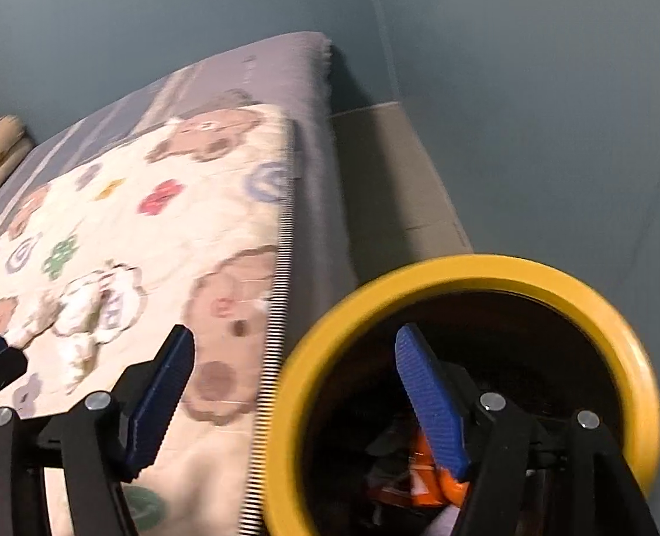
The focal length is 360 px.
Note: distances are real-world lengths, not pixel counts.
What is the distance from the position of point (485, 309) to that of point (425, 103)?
99.6 centimetres

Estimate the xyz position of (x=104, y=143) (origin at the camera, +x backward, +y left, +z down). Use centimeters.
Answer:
(-99.1, 76.2, -41.3)

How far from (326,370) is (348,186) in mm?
1093

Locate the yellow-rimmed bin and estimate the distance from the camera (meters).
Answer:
(552, 338), 0.249 meters

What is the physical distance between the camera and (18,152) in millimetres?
1390

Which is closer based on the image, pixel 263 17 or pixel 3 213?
pixel 3 213

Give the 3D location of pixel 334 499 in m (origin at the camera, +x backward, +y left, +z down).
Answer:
(-0.346, -0.011, 0.262)

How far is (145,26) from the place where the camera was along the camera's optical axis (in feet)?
4.004

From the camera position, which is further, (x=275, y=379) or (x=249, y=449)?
(x=275, y=379)

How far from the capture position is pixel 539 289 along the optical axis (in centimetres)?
24.2

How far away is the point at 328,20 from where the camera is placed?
1.310 meters

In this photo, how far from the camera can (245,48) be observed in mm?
1278

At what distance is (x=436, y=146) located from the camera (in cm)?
108.9

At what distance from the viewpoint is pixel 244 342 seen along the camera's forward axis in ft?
1.001

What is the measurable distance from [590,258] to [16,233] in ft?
3.677

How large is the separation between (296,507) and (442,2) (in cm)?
85.2

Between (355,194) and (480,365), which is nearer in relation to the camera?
(480,365)

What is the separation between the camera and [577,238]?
383 mm
